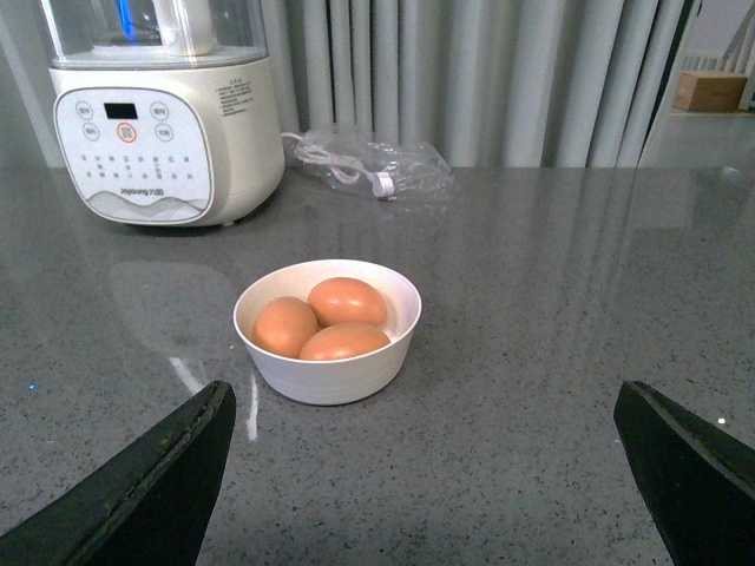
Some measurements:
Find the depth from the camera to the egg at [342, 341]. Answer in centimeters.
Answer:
26.9 cm
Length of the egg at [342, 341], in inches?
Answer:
1.9 in
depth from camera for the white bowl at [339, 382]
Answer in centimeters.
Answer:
26.2 cm
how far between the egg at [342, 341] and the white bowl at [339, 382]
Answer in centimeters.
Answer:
2.3 cm
